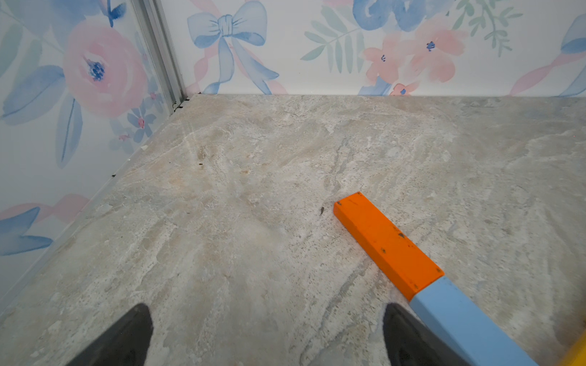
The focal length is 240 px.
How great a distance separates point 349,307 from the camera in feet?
0.588

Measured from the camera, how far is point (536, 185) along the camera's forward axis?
0.263 meters

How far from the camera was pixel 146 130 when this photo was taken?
40.6 centimetres

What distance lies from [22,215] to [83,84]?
0.542 ft

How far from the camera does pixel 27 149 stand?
233 mm

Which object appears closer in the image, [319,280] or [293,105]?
[319,280]

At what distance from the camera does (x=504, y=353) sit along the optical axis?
150 millimetres

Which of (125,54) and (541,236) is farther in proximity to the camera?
(125,54)

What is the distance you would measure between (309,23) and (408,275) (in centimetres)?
36.9

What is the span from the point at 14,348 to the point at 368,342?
246 mm

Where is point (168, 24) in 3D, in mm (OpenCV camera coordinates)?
(-219, -261, 399)

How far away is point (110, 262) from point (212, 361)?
0.410ft

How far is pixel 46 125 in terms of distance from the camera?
0.817 feet

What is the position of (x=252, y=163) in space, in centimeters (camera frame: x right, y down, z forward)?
(-5.1, -2.3, 29.3)

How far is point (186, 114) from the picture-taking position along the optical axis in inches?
15.01

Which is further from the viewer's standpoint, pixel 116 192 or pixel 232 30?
pixel 232 30

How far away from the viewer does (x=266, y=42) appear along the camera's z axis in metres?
0.408

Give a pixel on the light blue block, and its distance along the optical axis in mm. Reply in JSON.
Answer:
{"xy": [469, 333], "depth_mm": 156}
